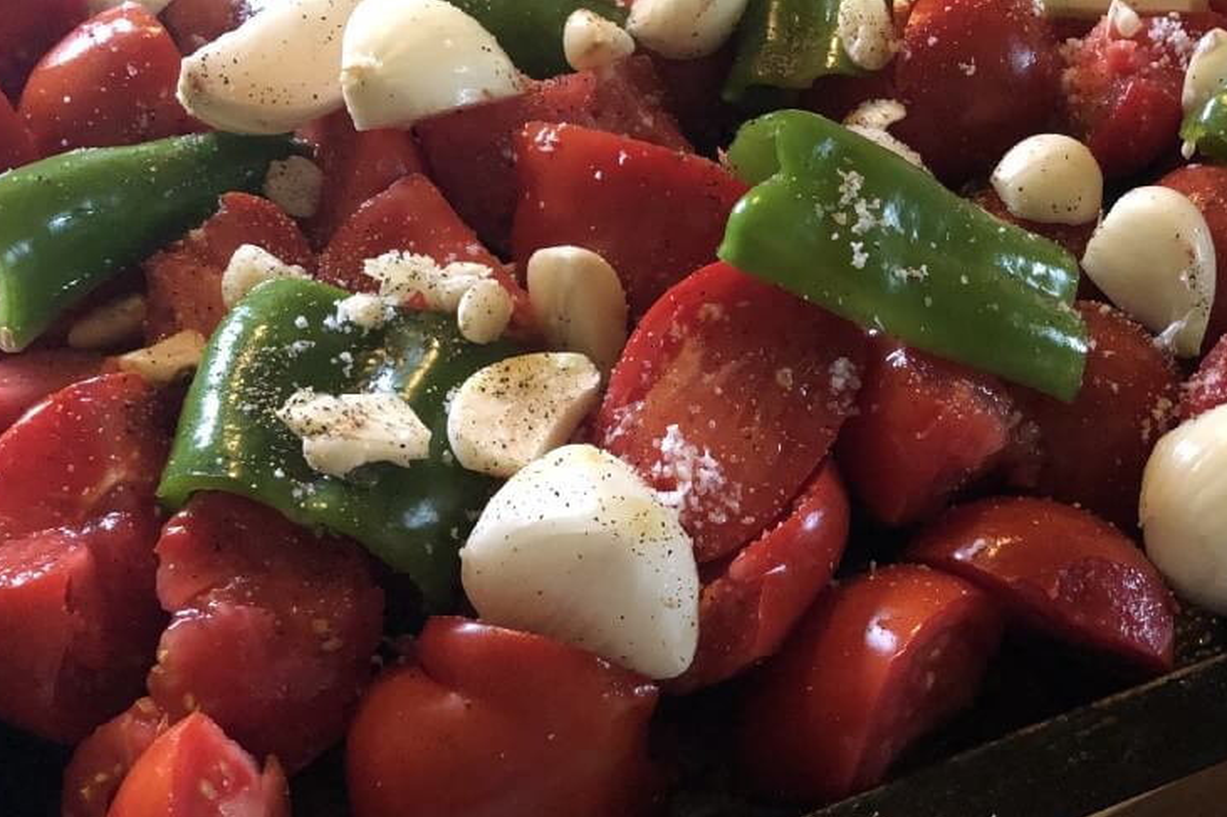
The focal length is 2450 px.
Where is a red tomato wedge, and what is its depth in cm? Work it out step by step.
Location: (52, 557)
Endpoints: (12, 723), (101, 376)
Span in pixels = sqrt((101 - 12)**2 + (723 - 376)**2) = 358 px
Real span ~ 6.5 cm
Depth = focal length * real span / span in pixels = 2450 * 6.5 / 358 = 44.5 cm
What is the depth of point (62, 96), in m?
0.505
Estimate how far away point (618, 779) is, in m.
0.432
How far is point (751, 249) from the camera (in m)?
0.450
